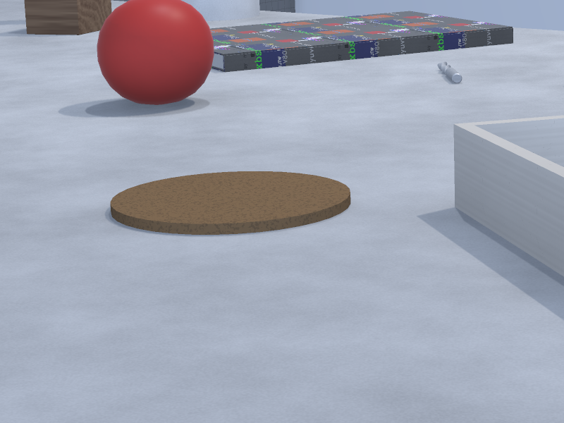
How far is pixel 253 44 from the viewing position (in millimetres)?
1004

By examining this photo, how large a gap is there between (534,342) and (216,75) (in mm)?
557

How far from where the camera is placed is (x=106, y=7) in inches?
48.49

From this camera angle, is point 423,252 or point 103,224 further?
point 103,224

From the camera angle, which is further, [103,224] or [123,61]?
[123,61]

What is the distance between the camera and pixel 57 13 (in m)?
1.203

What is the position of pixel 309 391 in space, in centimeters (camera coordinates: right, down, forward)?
(0.7, 4.5, 38.6)

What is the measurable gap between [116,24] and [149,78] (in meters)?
0.034

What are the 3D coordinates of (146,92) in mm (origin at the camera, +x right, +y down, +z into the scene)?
(-72, -63, 822)

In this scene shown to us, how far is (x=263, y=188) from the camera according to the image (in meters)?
0.603

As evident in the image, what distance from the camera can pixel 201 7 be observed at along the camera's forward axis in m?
1.261

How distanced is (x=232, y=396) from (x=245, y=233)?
170mm

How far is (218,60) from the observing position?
0.974 m

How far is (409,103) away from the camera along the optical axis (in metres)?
0.816

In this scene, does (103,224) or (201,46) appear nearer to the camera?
(103,224)

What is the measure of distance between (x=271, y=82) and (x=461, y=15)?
4474mm

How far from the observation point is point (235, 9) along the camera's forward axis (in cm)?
126.6
